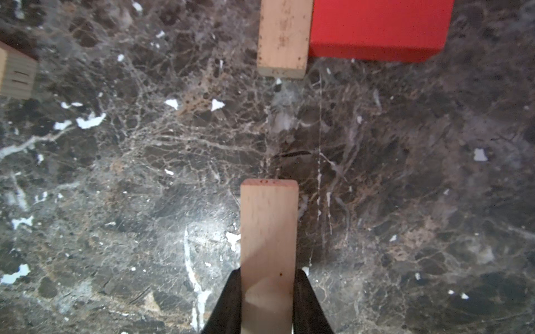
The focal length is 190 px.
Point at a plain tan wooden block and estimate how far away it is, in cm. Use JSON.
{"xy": [270, 197], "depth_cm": 7.8}
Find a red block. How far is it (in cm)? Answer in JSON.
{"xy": [398, 30], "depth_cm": 8.6}
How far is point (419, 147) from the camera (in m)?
0.105
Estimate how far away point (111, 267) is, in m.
0.135
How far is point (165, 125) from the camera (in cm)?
11.8
